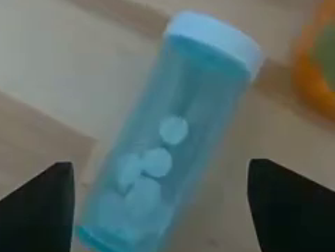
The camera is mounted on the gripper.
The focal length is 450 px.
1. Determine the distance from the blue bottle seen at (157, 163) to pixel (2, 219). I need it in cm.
roughly 5.1 centimetres
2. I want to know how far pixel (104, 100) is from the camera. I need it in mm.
That's 132 millimetres.
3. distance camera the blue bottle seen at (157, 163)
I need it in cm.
It's about 11.6 centimetres away.
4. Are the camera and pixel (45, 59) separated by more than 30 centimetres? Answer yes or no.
No.
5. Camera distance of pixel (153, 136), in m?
The camera is 0.117 metres from pixel (153, 136).
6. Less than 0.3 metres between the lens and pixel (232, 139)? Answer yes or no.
Yes.
